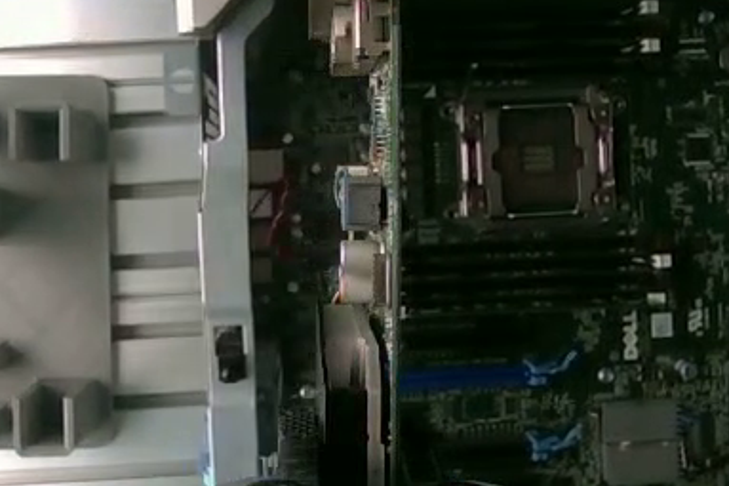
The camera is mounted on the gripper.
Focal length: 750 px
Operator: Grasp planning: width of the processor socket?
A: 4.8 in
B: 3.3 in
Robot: B
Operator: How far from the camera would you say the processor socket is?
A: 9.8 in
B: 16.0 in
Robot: B
